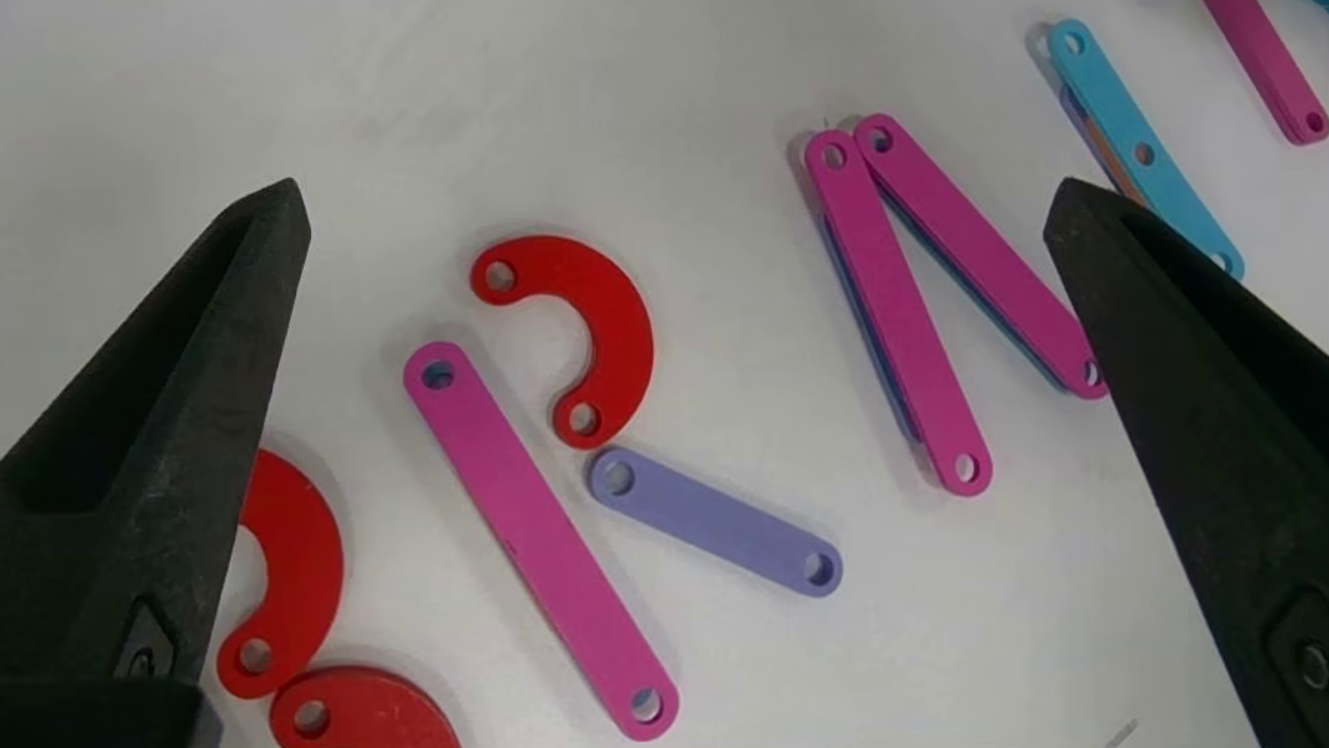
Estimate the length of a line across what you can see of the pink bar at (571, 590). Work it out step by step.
Physical span ~ 13.0 cm
Opposite edges: (419, 348), (661, 733)
Span in the image = sqrt((661 - 419)**2 + (733 - 348)**2) = 455 px
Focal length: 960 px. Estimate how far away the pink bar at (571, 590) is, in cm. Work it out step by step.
Depth = focal length * physical span / span in the image = 960 * 13.0 / 455 = 27.4 cm
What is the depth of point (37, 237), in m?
0.268
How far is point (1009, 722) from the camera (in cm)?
30.7
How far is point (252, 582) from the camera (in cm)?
26.0
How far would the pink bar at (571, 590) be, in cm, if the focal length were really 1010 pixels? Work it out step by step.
Depth = focal length * physical span / span in the image = 1010 * 13.0 / 455 = 28.9 cm
